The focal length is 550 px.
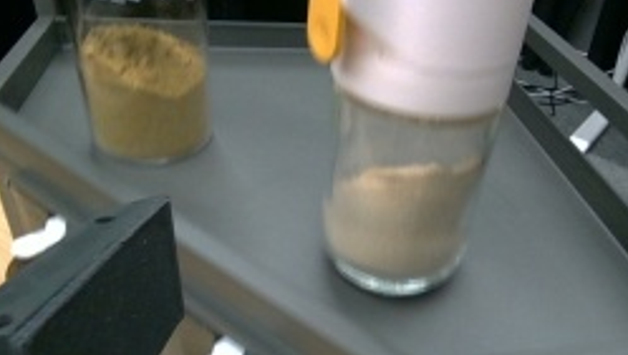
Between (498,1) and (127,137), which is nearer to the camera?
(498,1)

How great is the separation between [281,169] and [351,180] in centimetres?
8.7

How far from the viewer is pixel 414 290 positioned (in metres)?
0.21

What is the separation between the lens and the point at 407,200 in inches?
7.17

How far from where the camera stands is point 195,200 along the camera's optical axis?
250 mm

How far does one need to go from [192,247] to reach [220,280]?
0.046 ft

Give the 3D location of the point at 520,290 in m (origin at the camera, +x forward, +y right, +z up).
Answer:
(0.215, 0.084, -0.046)

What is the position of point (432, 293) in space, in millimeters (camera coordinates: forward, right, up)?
(213, 47, -46)

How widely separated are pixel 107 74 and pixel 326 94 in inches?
5.26

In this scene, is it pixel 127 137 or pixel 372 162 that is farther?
pixel 127 137

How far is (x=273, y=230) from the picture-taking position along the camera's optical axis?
23.7 cm

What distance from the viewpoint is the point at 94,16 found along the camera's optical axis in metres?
0.23

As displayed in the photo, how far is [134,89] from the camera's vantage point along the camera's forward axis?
0.24m

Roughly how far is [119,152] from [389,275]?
13.9 centimetres

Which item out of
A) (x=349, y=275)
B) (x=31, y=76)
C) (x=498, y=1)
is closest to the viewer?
(x=498, y=1)

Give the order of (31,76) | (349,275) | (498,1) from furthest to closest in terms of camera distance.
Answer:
(31,76) → (349,275) → (498,1)

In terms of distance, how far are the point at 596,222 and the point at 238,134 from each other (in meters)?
0.19

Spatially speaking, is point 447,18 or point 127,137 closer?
point 447,18

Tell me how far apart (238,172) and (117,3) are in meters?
0.09

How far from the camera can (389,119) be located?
0.17 meters

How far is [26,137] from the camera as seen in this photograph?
23.6cm

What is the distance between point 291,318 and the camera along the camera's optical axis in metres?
0.17

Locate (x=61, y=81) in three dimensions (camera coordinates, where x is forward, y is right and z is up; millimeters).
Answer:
(325, -139, 54)
